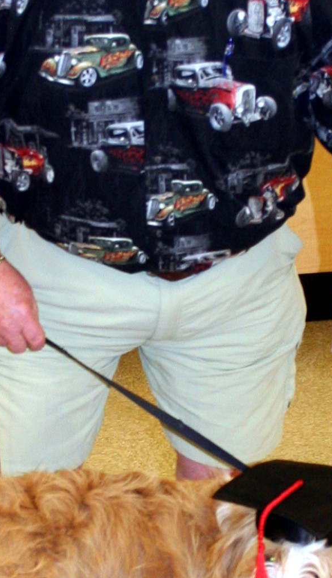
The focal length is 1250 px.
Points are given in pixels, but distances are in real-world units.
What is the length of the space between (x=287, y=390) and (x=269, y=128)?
1.65 feet

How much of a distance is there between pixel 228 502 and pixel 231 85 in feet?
1.89

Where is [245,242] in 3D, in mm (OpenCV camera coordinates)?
(120, -70, 1886)

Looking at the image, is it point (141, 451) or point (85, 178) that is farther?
point (141, 451)

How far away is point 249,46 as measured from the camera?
1.75 meters

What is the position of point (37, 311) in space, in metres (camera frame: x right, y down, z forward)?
(-0.19, 0.03, 1.86)

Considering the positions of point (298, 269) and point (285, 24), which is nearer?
point (285, 24)

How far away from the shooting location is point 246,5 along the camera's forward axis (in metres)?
1.73

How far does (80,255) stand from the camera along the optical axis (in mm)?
1848

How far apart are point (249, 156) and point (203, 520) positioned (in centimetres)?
53

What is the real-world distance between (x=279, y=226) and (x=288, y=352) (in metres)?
0.22

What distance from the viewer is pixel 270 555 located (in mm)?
1618

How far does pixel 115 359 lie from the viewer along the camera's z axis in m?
2.00

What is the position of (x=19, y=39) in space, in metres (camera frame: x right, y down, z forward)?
(-0.20, -0.34, 1.71)

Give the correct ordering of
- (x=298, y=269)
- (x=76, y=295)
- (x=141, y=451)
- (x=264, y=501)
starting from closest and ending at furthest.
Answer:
(x=264, y=501)
(x=76, y=295)
(x=141, y=451)
(x=298, y=269)

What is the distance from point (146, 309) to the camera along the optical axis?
1.87m

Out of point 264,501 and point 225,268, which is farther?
point 225,268

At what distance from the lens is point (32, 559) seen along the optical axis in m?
1.66

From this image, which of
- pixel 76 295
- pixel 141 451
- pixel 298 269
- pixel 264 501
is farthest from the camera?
pixel 298 269

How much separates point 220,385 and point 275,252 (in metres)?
0.23

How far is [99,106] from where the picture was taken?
173 cm

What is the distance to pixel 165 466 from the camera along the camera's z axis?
324cm

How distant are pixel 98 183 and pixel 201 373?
391 millimetres
